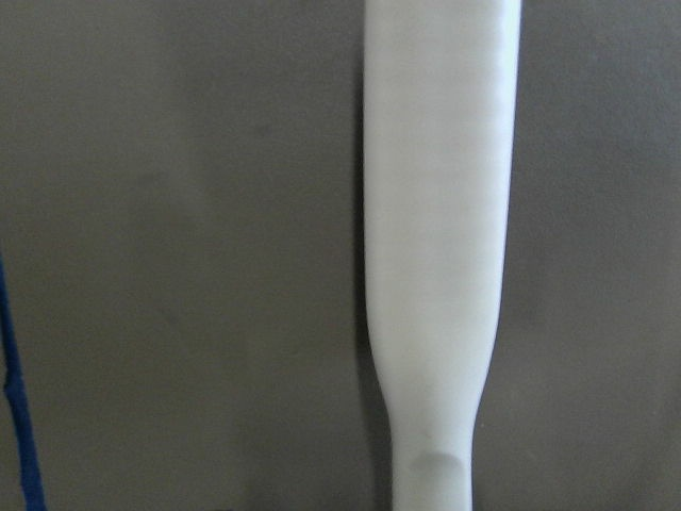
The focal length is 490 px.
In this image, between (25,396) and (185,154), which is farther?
(25,396)

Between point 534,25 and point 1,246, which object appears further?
point 1,246

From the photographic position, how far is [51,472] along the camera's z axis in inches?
8.79

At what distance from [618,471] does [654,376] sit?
0.045m

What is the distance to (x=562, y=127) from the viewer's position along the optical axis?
186mm

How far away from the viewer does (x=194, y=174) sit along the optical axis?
19.4 cm

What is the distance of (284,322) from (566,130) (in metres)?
0.134

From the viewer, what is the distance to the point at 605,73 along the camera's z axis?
0.594 ft

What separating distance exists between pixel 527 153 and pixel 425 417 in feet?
0.349

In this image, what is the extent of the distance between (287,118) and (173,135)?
0.045 metres

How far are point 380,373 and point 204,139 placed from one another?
11.1 centimetres

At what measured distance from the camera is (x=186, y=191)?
0.642 feet

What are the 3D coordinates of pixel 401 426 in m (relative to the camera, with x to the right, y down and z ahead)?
(0.019, 0.055, 0.156)

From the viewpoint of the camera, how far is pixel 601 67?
0.593ft

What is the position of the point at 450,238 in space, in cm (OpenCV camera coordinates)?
(3.0, -0.4, 13.6)

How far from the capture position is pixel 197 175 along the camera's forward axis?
194 millimetres

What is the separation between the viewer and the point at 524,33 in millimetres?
179

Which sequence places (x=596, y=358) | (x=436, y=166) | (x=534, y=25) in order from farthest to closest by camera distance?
(x=596, y=358) > (x=534, y=25) > (x=436, y=166)

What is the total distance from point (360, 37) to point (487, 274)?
0.101 meters

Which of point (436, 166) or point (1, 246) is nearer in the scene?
point (436, 166)

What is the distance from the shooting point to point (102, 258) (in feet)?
0.665

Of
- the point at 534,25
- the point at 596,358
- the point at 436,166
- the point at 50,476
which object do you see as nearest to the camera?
the point at 436,166

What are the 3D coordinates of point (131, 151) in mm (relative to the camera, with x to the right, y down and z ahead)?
(-83, -40, 193)
